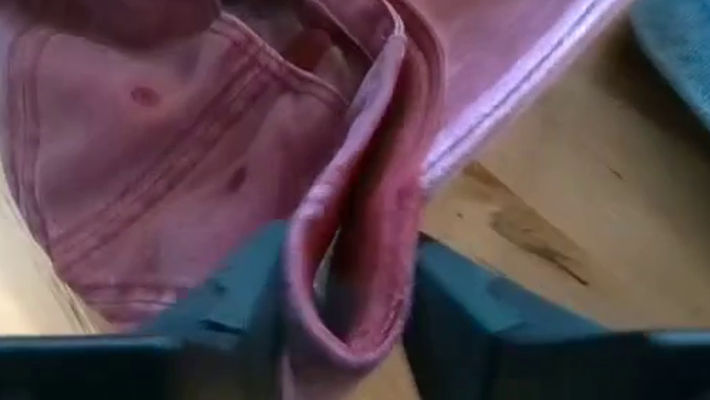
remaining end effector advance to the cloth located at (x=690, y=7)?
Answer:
approximately 1.3 in
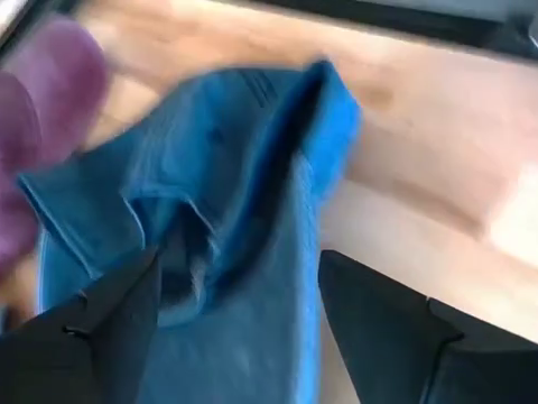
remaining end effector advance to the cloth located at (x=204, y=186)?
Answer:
approximately 3.5 in
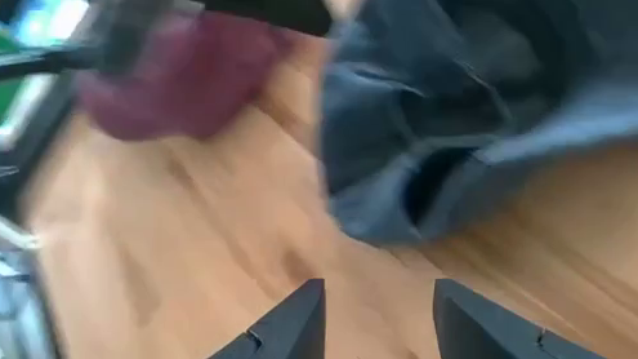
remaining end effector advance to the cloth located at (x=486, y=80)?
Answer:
approximately 6.0 in
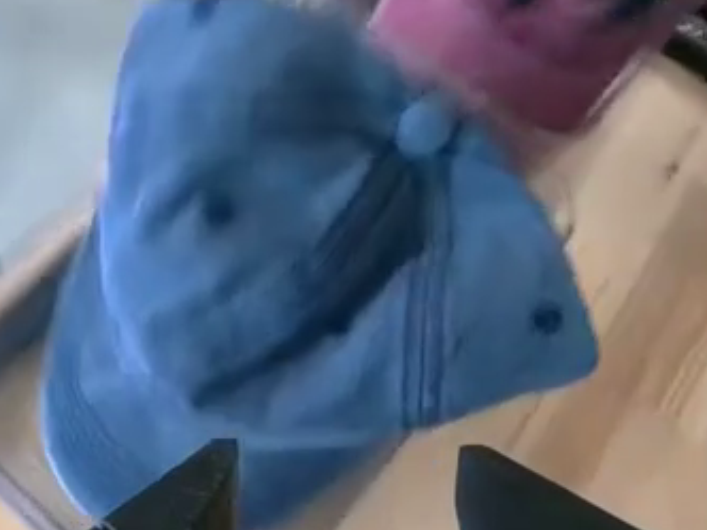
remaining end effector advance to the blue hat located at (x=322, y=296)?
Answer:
approximately 4.4 in
